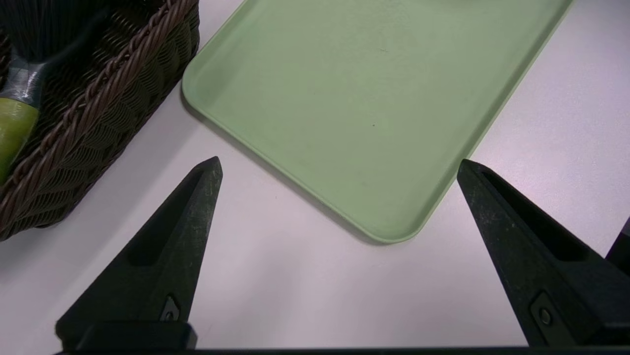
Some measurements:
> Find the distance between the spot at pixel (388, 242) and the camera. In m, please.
It's about 0.275 m away.
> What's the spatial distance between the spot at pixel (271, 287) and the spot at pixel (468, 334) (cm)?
About 17.2 cm apart.
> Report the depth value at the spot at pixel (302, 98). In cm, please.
Around 31.1 cm.
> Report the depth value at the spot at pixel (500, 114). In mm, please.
Looks like 299 mm.
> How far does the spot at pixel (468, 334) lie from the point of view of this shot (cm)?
The spot at pixel (468, 334) sits about 26.4 cm away.
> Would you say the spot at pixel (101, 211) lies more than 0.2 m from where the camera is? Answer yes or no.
yes
